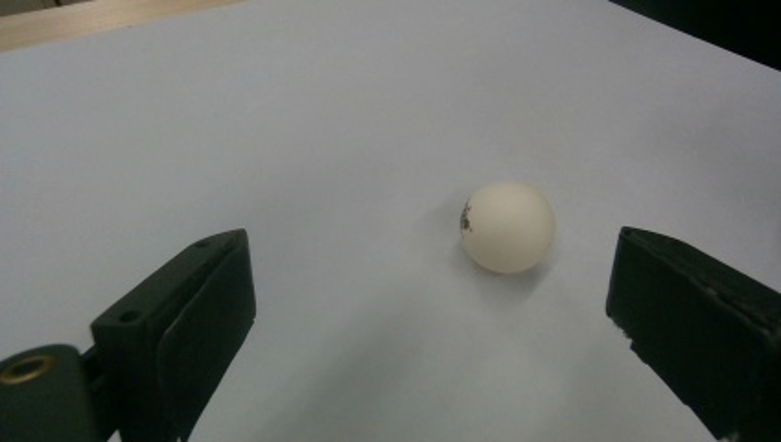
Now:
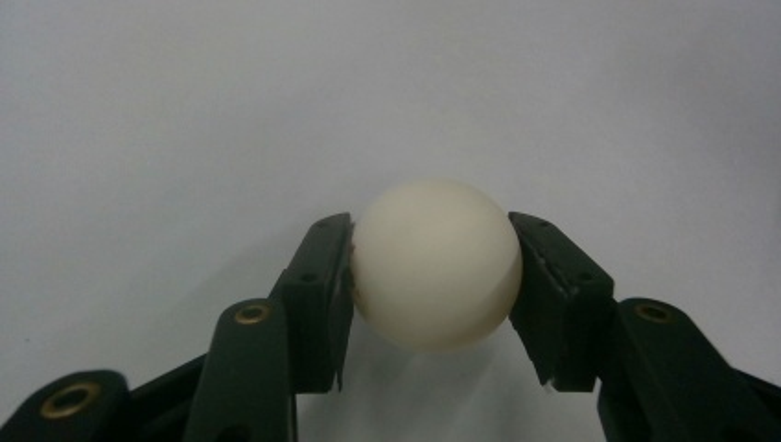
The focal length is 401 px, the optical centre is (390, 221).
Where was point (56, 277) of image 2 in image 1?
[272, 228]
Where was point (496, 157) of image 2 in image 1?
[550, 184]
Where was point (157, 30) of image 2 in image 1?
[319, 90]
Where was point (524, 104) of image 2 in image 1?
[572, 150]
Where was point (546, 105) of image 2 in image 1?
[589, 152]
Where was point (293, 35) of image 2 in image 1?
[407, 97]
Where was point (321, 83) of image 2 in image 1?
[427, 129]
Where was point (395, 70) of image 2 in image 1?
[477, 123]
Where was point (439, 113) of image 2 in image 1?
[509, 152]
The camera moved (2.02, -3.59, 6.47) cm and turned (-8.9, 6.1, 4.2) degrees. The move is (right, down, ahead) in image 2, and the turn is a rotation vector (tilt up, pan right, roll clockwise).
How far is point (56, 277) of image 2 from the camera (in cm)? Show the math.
Match in image 1: (272, 228)
Lens distortion: small
Without the rotation = (272, 228) rotated by (8.9, -6.1, -4.2) degrees = (221, 175)
Disparity in x = 221 - 56 = 165 px
Pixels from centre = 221 - 390 = -169 px
Depth = (focal length * move right - pixels from centre * move ahead) / disparity = (401 * 2.02 - (-169) * 6.47) / 165 = (810.02 - (-1093.43)) / 165 = 1903.45 / 165 = 11.5 cm
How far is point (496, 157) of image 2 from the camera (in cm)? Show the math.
Match in image 1: (550, 184)
Lens distortion: small
Without the rotation = (550, 184) rotated by (8.9, -6.1, -4.2) degrees = (501, 112)
Disparity in y = 112 - 157 = -45 px
Pixels from centre = 112 - 221 = -109 px
Depth = (focal length * move down - pixels from centre * move ahead) / disparity = (401 * (-3.59) - (-109) * 6.47) / (-45) = (-1439.59 - (-705.23)) / (-45) = -734.36 / (-45) = 16.3 cm
